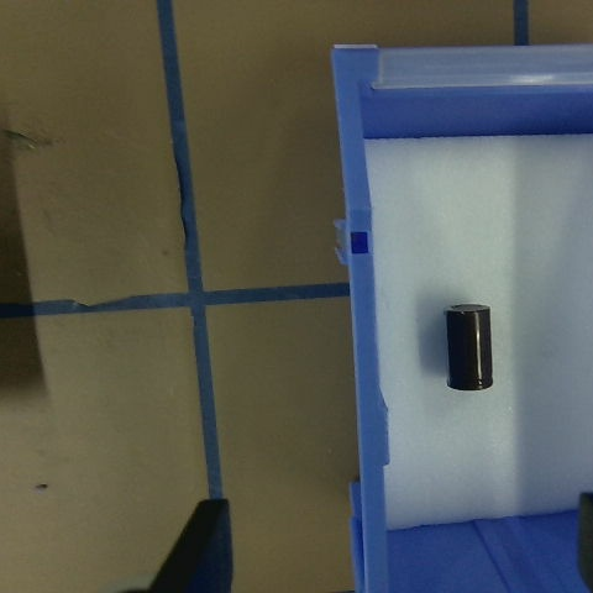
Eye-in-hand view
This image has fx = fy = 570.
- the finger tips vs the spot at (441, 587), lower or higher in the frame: higher
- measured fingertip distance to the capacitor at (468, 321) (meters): 0.228
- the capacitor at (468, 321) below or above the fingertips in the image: above
